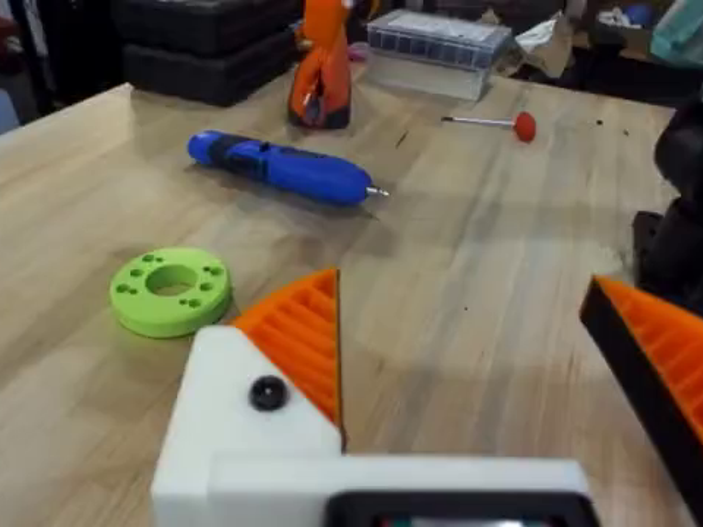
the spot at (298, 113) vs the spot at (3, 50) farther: the spot at (3, 50)
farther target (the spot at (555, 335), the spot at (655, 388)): the spot at (555, 335)
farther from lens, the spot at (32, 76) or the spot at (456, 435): the spot at (32, 76)
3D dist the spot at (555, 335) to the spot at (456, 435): 13.3 centimeters
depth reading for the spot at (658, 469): 32.8 centimeters
